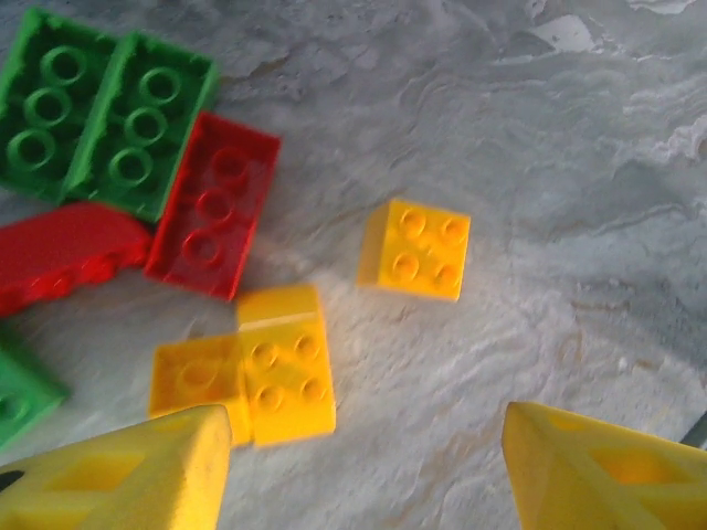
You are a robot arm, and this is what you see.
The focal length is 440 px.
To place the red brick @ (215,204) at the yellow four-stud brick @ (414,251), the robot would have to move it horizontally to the right in the image.
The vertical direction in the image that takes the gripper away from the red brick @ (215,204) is down.
